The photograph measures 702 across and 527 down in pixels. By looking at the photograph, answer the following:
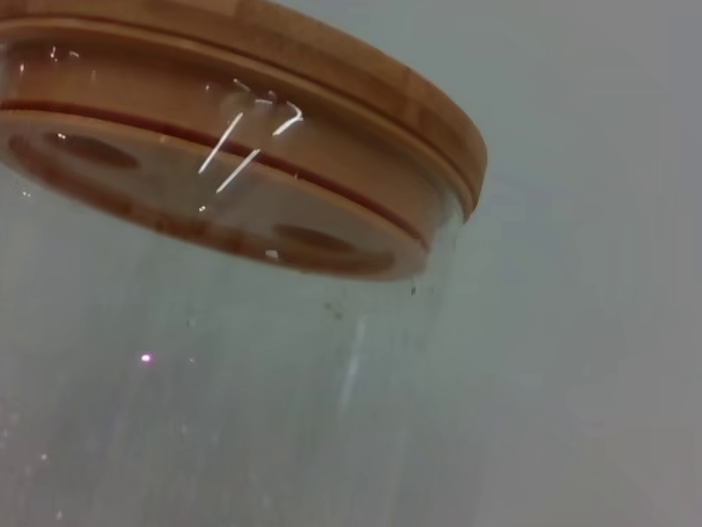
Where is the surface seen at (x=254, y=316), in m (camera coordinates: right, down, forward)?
(-0.037, 0.020, 0.322)

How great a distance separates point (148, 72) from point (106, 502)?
0.171 metres

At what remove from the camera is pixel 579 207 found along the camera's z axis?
363 millimetres

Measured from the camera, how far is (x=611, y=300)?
13.82 inches

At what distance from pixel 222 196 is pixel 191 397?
0.105 metres

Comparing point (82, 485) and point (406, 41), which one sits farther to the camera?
point (406, 41)

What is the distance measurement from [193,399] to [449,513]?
0.381 feet

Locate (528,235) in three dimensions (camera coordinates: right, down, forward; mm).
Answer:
(76, -12, 365)

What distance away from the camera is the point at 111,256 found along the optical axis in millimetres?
292

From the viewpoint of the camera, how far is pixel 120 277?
0.967 feet

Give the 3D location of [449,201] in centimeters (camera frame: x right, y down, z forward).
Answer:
(2.7, -1.7, 22.9)

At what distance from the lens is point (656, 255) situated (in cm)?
35.1

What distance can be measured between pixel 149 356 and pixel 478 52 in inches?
8.00

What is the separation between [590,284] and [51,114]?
0.237m

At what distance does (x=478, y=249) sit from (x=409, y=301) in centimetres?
3.7

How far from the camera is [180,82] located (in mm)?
182

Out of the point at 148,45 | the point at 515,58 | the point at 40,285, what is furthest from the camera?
the point at 515,58

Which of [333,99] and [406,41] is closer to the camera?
[333,99]

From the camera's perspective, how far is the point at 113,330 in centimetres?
29.6

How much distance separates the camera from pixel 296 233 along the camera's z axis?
0.279 m

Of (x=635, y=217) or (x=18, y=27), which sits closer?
(x=18, y=27)

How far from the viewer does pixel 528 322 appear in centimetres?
35.7

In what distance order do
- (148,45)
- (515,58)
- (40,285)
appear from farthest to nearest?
1. (515,58)
2. (40,285)
3. (148,45)
